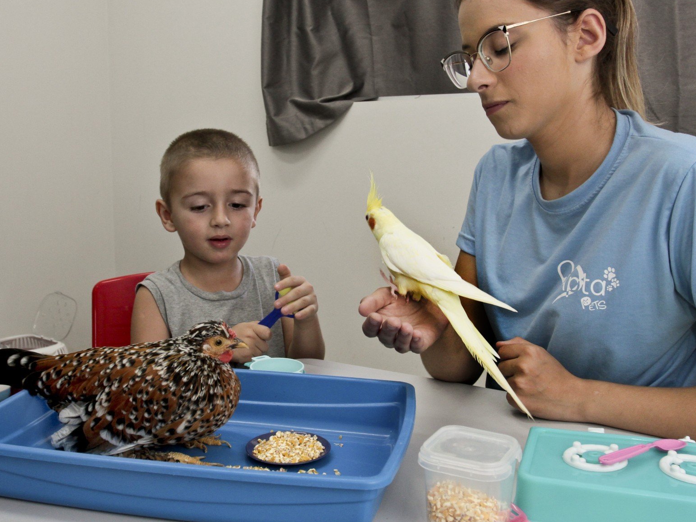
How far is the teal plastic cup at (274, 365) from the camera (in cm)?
125.9
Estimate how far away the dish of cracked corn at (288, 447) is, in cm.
89.6
